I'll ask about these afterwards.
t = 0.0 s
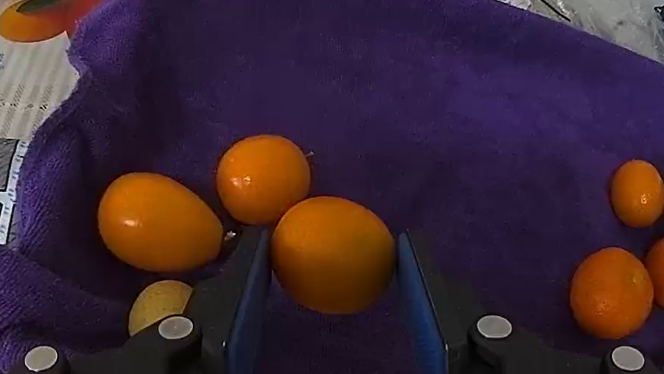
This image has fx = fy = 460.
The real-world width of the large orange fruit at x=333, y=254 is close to 3 cm.
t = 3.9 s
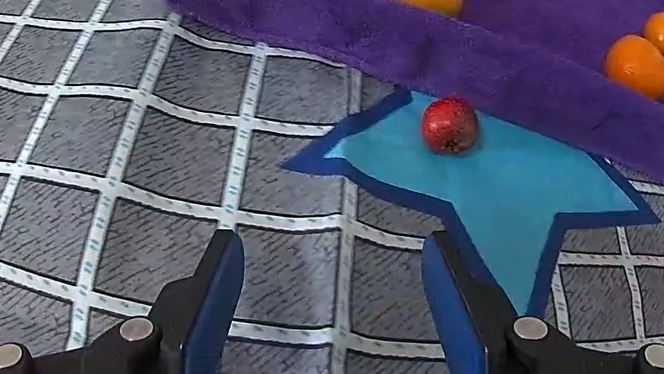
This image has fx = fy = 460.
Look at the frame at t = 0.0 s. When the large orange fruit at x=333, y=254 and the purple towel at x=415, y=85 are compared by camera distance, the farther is the purple towel.
